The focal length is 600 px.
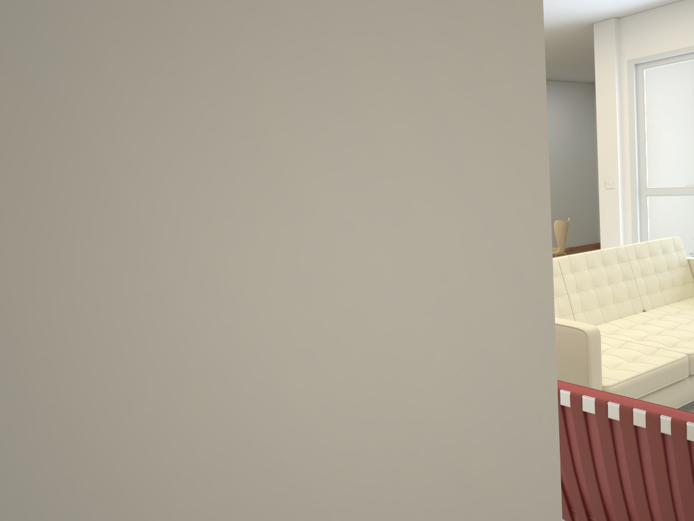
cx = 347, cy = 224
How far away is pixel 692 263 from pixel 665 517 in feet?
12.0

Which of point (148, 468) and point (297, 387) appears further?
point (297, 387)

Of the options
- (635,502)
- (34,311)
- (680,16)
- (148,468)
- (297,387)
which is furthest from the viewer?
(680,16)

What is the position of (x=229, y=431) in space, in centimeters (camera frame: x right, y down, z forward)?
(-7, 13, 38)

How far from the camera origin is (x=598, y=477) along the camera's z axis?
6.31 ft

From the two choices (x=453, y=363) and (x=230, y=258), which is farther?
(x=453, y=363)

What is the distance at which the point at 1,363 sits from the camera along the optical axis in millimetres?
311

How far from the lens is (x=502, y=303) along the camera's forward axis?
1.70 feet

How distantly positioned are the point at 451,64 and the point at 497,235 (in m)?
0.15

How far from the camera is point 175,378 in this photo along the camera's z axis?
36 cm

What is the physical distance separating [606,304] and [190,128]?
14.2 ft

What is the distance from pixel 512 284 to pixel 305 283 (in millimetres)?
207

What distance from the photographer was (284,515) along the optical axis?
0.40 meters

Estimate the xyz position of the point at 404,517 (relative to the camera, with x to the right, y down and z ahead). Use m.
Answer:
(0.04, 0.22, 0.46)

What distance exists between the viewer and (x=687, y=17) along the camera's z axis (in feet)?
20.1

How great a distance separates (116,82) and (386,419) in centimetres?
30

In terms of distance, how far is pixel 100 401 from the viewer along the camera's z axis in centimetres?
34

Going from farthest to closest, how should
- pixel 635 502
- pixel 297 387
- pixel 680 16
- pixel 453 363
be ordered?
pixel 680 16 > pixel 635 502 > pixel 453 363 > pixel 297 387

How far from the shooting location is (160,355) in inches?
14.0

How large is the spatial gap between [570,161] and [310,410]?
11.7 meters

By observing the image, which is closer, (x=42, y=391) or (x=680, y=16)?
(x=42, y=391)

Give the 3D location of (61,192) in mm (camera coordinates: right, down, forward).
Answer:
(-155, -18, 325)

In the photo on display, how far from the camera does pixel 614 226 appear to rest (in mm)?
6893
